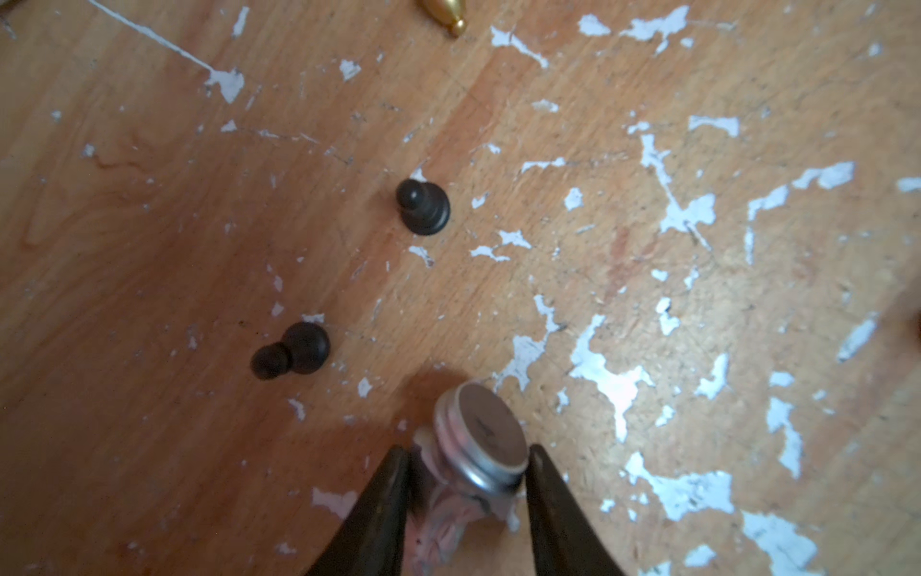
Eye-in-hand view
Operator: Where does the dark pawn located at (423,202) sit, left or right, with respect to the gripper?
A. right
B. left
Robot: B
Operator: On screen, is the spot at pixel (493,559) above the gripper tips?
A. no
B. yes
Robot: A
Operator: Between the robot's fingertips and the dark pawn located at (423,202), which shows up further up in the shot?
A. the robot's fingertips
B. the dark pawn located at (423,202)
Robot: B
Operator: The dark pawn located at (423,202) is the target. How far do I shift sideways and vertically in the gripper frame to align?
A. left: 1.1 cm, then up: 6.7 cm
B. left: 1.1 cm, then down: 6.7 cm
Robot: A
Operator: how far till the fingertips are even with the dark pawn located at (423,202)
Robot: 2.1 cm.
